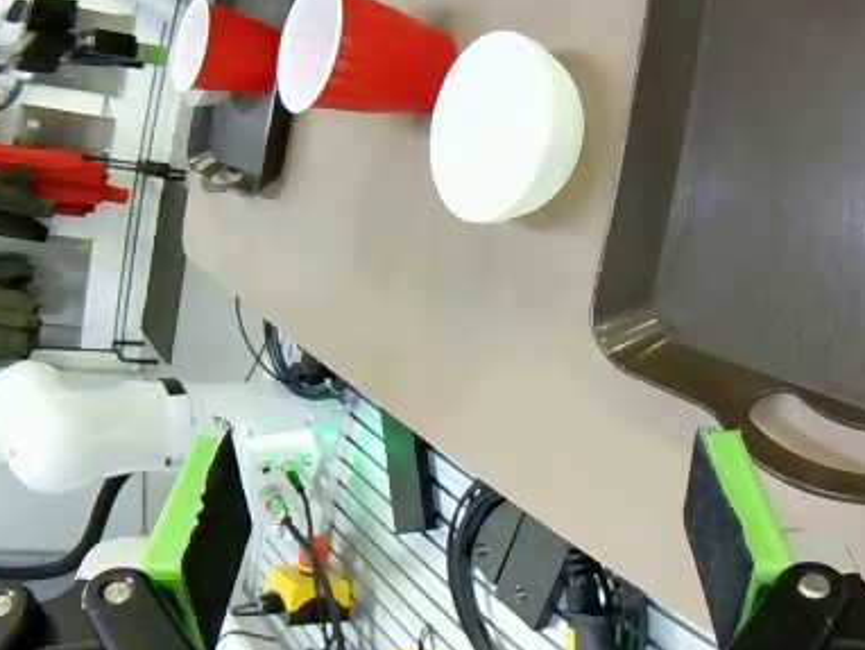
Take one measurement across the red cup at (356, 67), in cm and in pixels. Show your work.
True size ≈ 8.1 cm
Edges: (336, 110), (388, 4)
Apparent size = sqrt((388 - 336)^2 + (110 - 4)^2) = 118 px
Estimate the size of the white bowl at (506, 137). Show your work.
True size ≈ 10.7 cm
Edges: (507, 32), (507, 218)
Apparent size = 218 - 32 = 186 px
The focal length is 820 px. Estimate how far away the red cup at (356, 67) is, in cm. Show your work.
Distance from the camera = focal length * true size / apparent size = 820 * 8.1 / 118 = 56.3 cm
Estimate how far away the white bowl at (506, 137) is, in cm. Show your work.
Distance from the camera = focal length * true size / apparent size = 820 * 10.7 / 186 = 47.2 cm
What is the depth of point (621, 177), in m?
0.406
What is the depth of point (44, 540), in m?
3.764
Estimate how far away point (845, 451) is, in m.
0.306
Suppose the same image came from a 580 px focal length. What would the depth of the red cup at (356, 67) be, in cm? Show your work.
Distance from the camera = focal length * true size / apparent size = 580 * 8.1 / 118 = 39.8 cm
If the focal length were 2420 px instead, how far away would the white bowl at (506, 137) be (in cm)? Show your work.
Distance from the camera = focal length * true size / apparent size = 2420 * 10.7 / 186 = 139.2 cm
